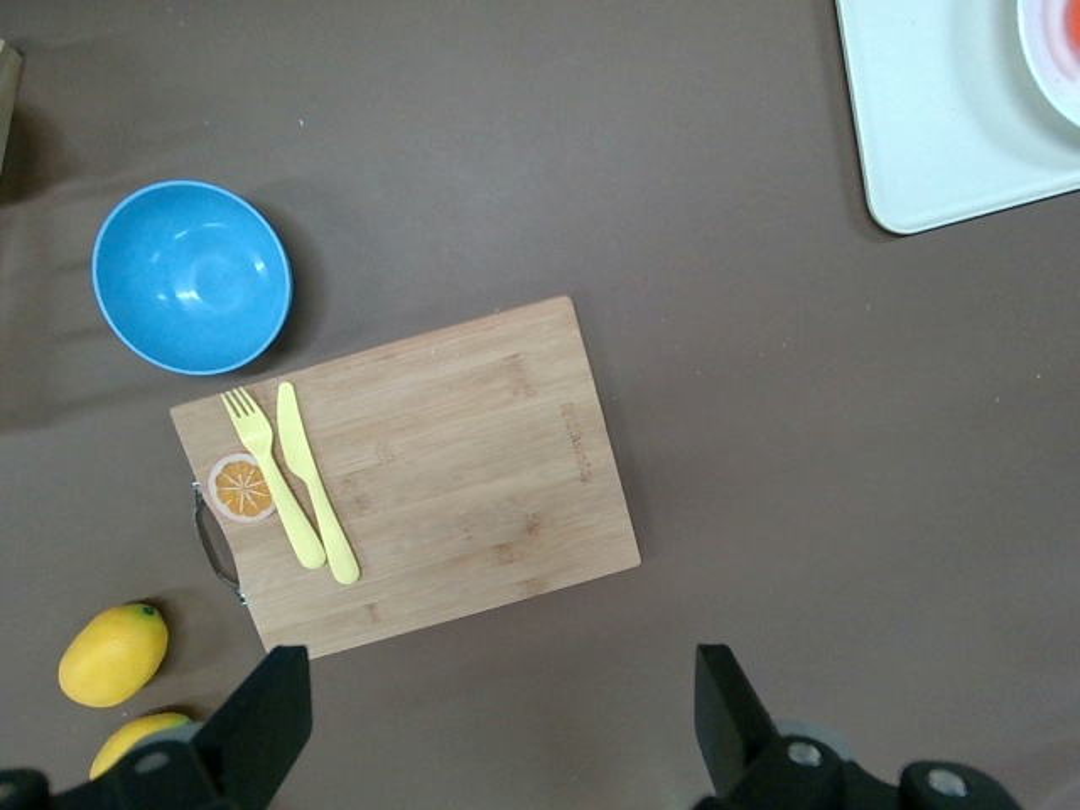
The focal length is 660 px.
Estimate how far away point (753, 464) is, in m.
0.568
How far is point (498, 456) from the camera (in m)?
0.539
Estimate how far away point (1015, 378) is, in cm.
57.0
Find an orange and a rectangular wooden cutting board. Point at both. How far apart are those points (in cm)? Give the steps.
Orange: pixel (238, 488), depth ≈ 52.6 cm
Rectangular wooden cutting board: pixel (459, 437), depth ≈ 53.4 cm
Gap across the image ≈ 18.2 cm
Depth gap = 53.4 - 52.6 = 0.8 cm
Straight-line distance = √(gap across the image² + depth gap²) = √(18.2² + 0.8²) = 18.2 cm
